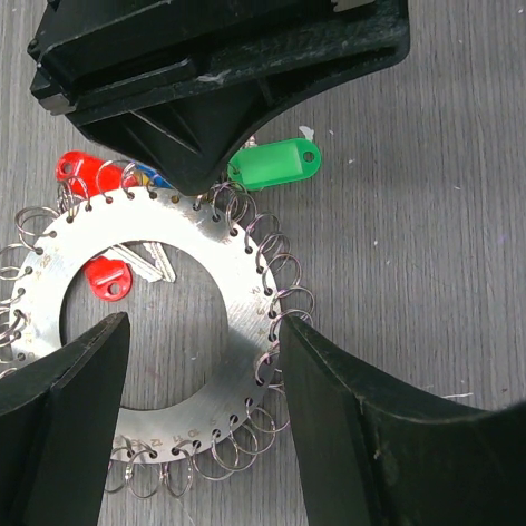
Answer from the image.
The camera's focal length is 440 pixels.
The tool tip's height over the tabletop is 7.8 centimetres.
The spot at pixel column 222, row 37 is 12.3 centimetres above the tabletop.
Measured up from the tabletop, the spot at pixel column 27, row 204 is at 0.0 centimetres.
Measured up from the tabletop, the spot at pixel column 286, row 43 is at 12.8 centimetres.
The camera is 22.8 centimetres above the tabletop.
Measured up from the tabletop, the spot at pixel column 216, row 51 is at 12.0 centimetres.
